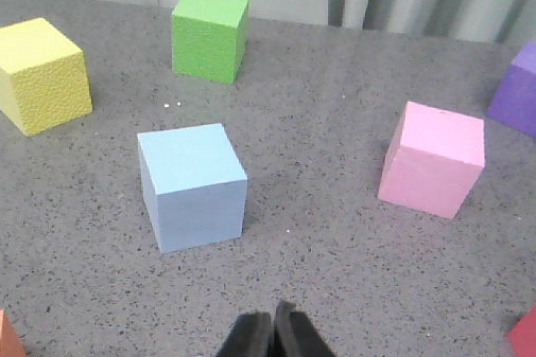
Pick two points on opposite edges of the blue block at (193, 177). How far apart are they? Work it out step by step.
Real size ≈ 8.2 cm
Opposite edges: (187, 127), (202, 244)
Size in the image = √((202 − 187)² + (244 − 127)²) = 118 px
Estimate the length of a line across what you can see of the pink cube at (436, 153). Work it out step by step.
Real size ≈ 8.1 cm
Opposite edges: (421, 210), (448, 111)
Size in the image = √((448 − 421)² + (210 − 111)²) = 103 px
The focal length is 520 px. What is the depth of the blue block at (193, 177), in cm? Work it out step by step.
Distance from the camera = focal length × real size / size in the image = 520 × 8.2 / 118 = 36.1 cm
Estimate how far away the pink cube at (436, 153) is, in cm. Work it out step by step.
Distance from the camera = focal length × real size / size in the image = 520 × 8.1 / 103 = 40.9 cm
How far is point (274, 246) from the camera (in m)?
0.38
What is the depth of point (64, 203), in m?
0.38
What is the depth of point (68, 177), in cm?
40.0
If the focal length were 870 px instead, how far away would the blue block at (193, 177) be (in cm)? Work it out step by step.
Distance from the camera = focal length × real size / size in the image = 870 × 8.2 / 118 = 60.5 cm
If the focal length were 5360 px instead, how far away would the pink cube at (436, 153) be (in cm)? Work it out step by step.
Distance from the camera = focal length × real size / size in the image = 5360 × 8.1 / 103 = 421.5 cm
